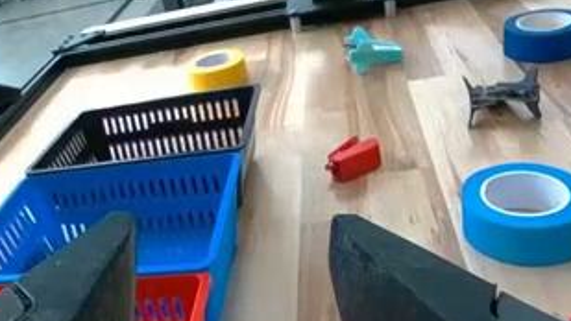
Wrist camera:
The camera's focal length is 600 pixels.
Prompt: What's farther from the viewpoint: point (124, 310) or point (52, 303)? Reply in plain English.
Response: The more distant is point (124, 310).

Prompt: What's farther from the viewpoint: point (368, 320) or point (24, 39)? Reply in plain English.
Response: The more distant is point (24, 39).

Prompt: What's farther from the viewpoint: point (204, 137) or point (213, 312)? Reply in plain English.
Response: The more distant is point (204, 137).

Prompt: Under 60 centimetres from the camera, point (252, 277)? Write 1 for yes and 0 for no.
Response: 1

